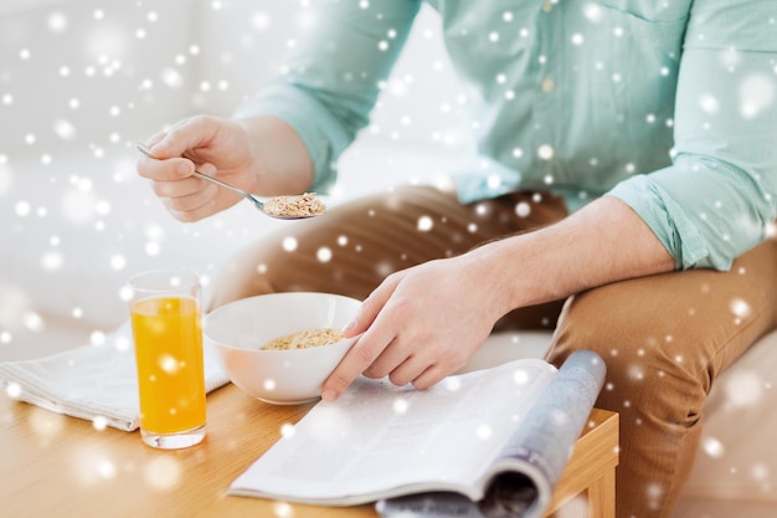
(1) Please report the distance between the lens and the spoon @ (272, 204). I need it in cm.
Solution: about 134 cm
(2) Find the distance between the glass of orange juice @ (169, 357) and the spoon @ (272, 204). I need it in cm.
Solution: about 25 cm
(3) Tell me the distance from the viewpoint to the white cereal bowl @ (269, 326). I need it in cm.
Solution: about 130 cm
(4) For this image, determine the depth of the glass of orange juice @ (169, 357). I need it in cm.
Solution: about 114 cm
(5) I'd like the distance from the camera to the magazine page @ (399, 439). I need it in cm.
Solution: about 113 cm
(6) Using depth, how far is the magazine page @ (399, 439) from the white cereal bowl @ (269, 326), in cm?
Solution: about 22 cm
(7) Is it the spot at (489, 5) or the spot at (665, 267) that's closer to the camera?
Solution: the spot at (665, 267)
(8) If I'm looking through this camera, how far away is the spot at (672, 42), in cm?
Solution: about 148 cm
